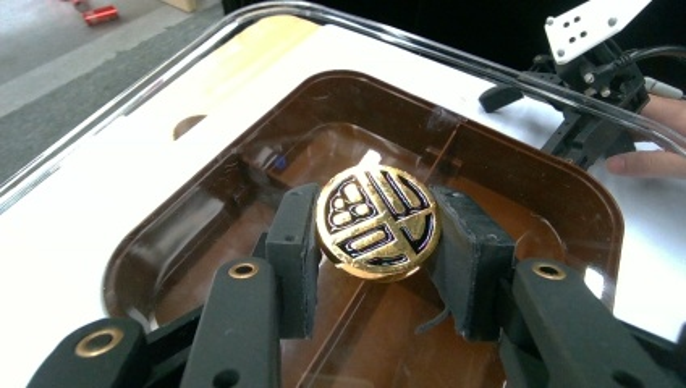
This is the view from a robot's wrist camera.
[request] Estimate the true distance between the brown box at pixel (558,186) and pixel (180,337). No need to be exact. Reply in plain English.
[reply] Approximately 289 mm.
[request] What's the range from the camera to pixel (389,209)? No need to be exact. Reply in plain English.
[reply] Around 94 mm.
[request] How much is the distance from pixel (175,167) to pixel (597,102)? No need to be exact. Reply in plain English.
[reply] It's about 356 mm.
